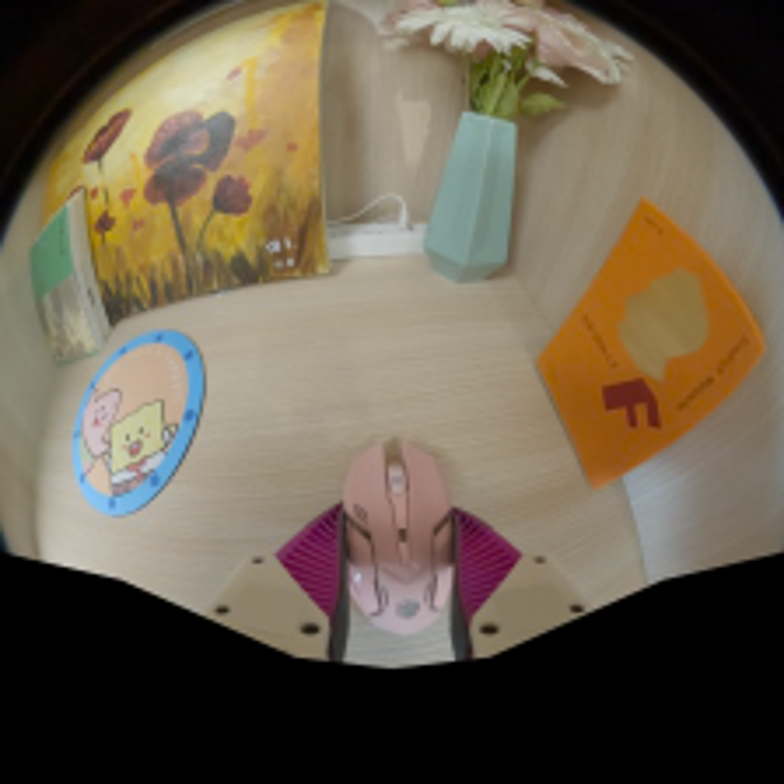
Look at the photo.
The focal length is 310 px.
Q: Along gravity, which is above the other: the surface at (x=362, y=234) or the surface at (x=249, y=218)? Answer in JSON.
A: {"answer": "surface at (x=249, y=218)"}
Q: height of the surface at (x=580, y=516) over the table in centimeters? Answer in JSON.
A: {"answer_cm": 0.0}
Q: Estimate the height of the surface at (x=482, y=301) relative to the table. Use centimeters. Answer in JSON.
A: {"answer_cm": 0.0}
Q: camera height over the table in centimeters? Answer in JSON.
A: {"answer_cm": 20.6}
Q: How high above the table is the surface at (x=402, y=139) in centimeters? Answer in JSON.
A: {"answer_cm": 14.5}
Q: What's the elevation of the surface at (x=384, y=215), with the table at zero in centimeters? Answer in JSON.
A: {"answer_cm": 3.3}
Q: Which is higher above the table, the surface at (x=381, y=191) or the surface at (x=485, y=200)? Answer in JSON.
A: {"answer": "surface at (x=485, y=200)"}
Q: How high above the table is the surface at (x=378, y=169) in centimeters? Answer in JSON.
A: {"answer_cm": 9.8}
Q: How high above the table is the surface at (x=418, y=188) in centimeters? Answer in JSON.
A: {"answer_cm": 7.1}
